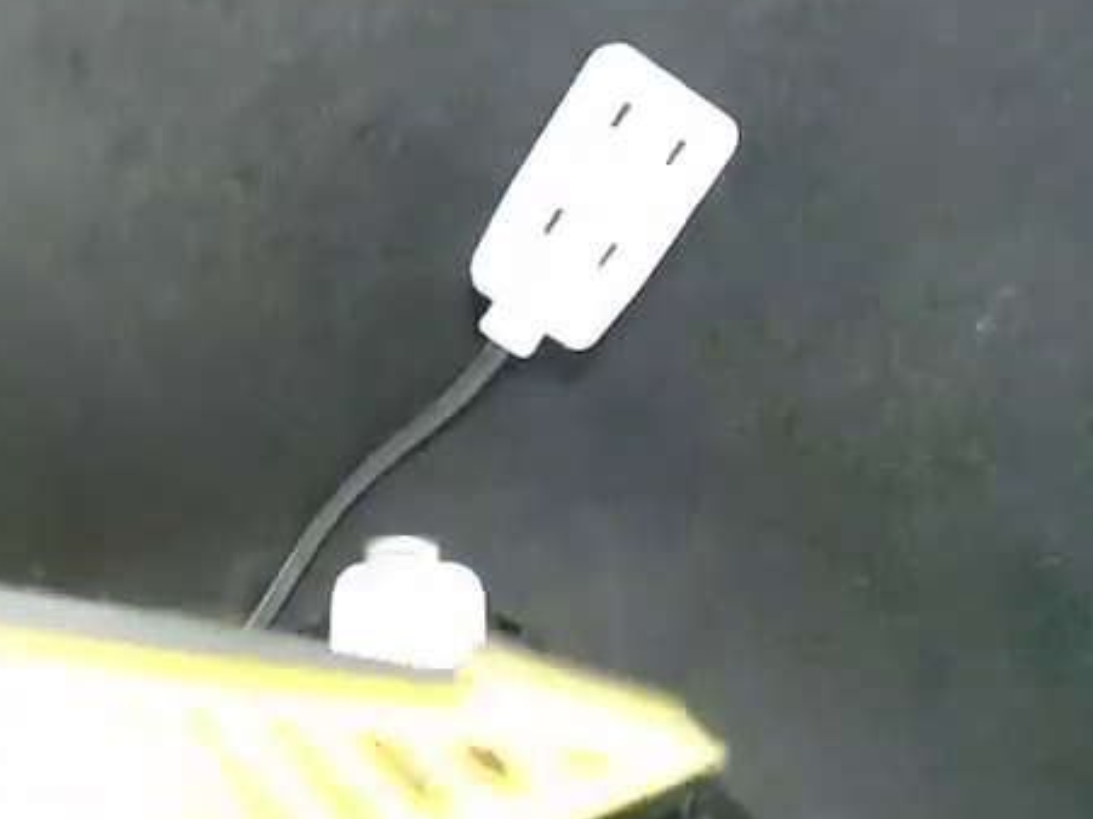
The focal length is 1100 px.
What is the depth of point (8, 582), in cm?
24.4
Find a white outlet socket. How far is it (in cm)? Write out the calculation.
Position in the image: (602, 197)
Edges: (501, 345), (677, 81)
Apparent size = sqrt((677 - 501)^2 + (345 - 81)^2) = 317 px
Real size: about 6.1 cm
Distance = focal length * real size / apparent size = 1100 * 6.1 / 317 = 21.2 cm
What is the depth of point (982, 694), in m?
0.260
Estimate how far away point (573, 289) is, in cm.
22.4
